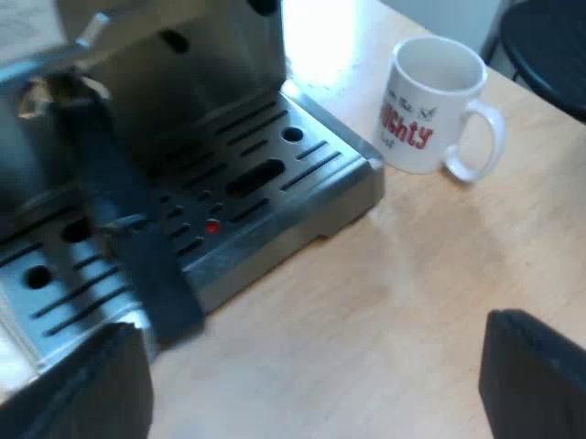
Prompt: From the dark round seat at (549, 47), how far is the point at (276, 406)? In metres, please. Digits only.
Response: 0.975

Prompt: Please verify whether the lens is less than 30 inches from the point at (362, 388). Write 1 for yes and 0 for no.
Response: 1

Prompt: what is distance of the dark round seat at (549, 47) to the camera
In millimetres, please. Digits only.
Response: 1067

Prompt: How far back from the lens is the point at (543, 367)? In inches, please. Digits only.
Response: 3.7

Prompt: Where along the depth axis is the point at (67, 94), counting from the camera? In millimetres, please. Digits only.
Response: 241

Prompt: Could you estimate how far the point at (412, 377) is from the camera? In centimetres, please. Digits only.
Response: 39.0

